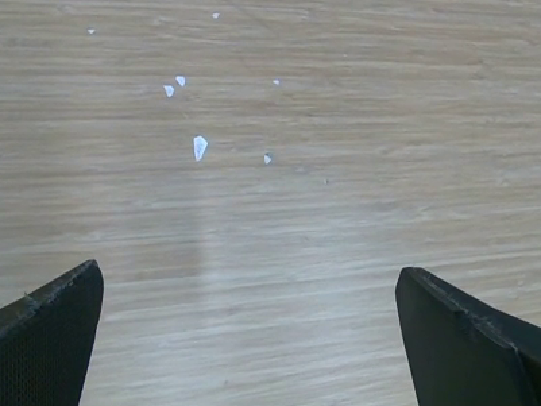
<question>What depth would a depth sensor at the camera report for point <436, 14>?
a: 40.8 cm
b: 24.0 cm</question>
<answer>a</answer>
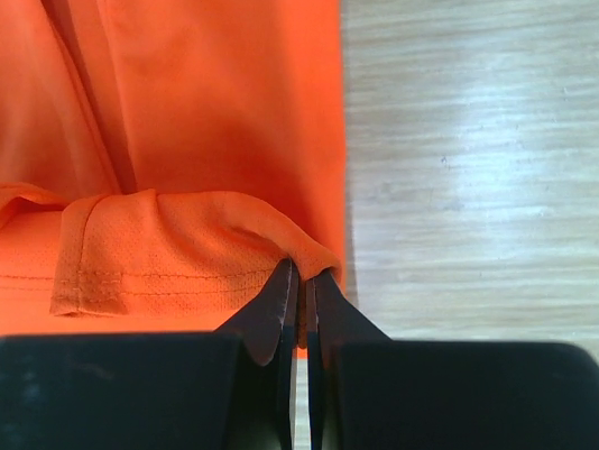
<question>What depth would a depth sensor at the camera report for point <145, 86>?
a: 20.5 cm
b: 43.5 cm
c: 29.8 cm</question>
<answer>a</answer>
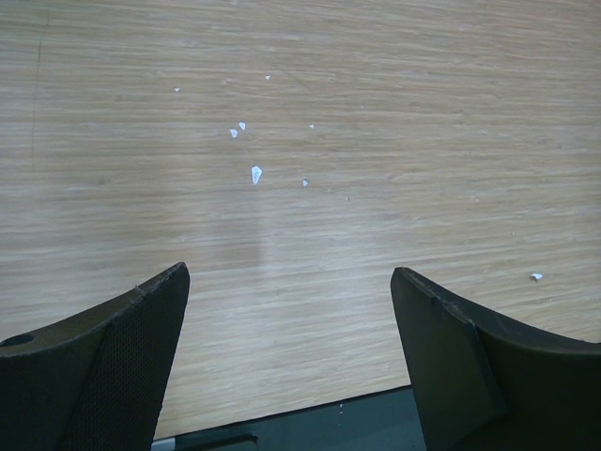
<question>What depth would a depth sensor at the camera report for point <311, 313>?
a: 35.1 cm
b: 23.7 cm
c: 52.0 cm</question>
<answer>a</answer>
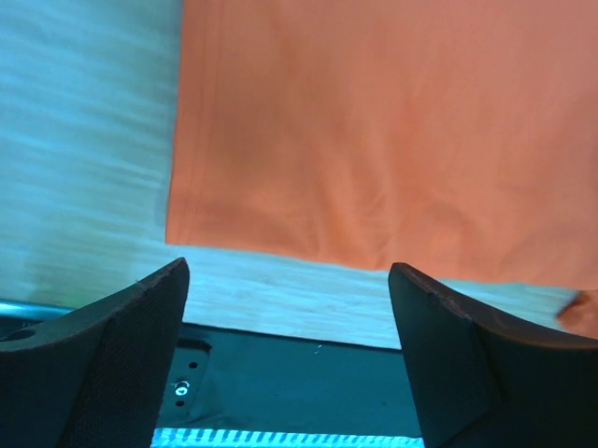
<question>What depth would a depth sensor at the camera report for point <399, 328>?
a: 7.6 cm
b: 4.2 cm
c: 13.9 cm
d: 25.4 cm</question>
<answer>c</answer>
